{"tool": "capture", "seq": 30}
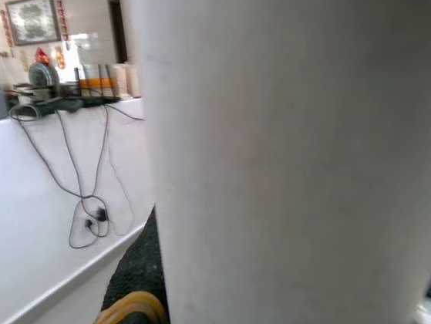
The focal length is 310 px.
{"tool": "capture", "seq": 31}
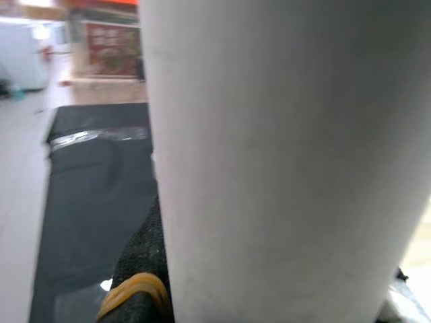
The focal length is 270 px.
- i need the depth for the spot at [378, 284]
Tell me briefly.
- Looks like 6.3 centimetres.
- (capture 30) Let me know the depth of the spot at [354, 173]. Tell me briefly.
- Maybe 4.7 centimetres.
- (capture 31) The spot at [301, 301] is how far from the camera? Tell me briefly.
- The spot at [301, 301] sits about 6.2 centimetres away.
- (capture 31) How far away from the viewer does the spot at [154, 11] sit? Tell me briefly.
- The camera is 5.0 centimetres from the spot at [154, 11].
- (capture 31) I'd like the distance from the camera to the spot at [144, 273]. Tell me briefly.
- Roughly 6.3 centimetres.
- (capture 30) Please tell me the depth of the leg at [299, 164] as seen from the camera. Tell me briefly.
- Close to 4.8 centimetres.
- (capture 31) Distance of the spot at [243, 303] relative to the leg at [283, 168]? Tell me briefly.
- roughly 3.6 centimetres
